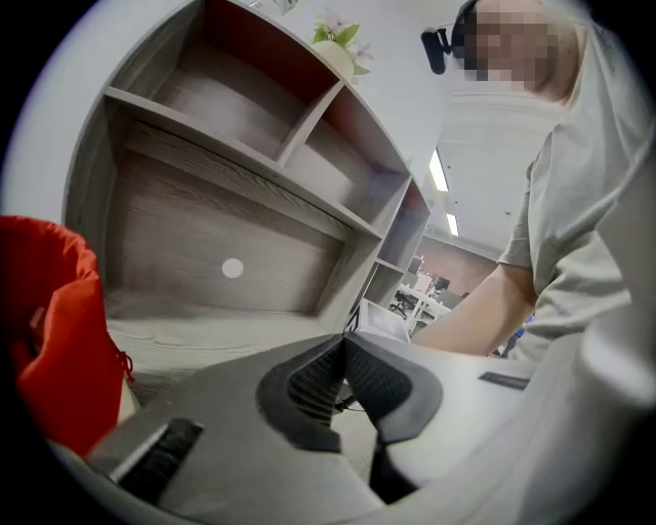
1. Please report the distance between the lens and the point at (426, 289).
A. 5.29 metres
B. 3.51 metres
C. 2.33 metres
C
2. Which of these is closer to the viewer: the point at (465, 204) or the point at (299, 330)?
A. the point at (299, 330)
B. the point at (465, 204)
A
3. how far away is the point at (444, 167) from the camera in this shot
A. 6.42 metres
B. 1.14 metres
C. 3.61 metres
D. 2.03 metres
D
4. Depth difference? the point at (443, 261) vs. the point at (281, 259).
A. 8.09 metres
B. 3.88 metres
B
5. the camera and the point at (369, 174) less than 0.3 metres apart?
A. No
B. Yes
A
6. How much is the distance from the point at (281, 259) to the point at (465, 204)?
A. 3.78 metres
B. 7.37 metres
A
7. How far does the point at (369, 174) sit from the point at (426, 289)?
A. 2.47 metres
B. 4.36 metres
A
